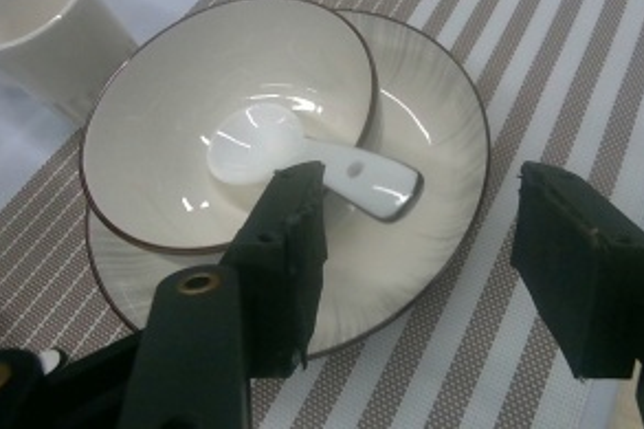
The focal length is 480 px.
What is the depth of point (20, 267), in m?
0.241
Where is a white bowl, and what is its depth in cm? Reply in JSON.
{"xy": [262, 49], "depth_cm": 21.5}
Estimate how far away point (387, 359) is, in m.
0.190
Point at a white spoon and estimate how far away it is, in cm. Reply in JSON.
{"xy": [260, 144], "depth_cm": 21.3}
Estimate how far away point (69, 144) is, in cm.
28.1
